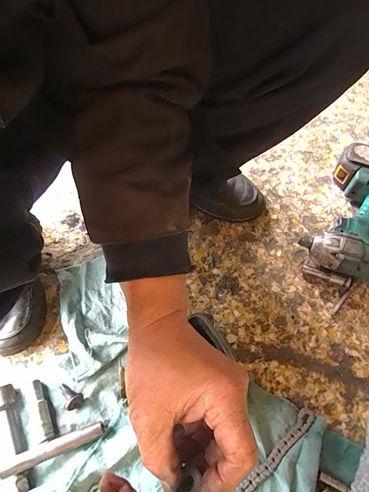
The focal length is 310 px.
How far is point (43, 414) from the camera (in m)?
0.406
